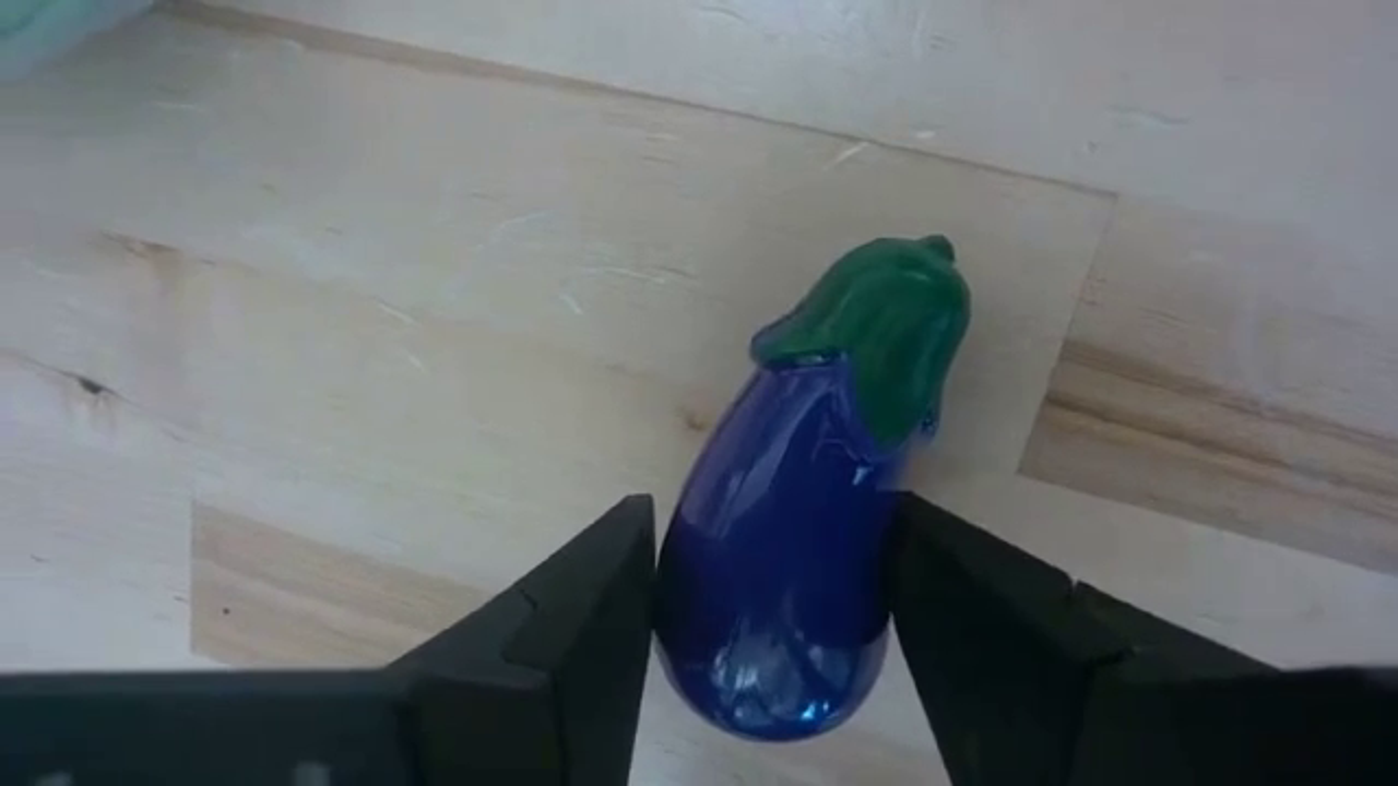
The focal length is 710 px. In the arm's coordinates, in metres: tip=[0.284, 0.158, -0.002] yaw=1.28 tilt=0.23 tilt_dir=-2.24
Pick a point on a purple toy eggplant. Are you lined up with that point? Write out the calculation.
Purple toy eggplant: pixel (791, 549)
Where the gripper would land: (769, 519)
Error right in the image ≈ 0.006 m
Error up in the image ≈ 0.006 m (as if seen from straight overhead; perspective puts the point's pixel below the landing spot)
Image right, in the arm's axes = (cos(yaw), sin(yaw)) = (cos(1.28), sin(1.28)) = (0.287, 0.958)
Image up, in the arm's axes = (-sin(yaw), cos(yaw)) = (-0.958, 0.287)
Move = error right × image right + error up × image up = 0.006 × (0.287, 0.958) + 0.006 × (-0.958, 0.287) = (-0.004, 0.007) m
Target = tip + move = (0.284, 0.158) + (-0.004, 0.007) = (0.280, 0.165) m
Distance to move = √((-0.004)² + 0.007²) = 0.008 m
Lined up (within 0.02 m)? 0.008 < 0.02, so yes
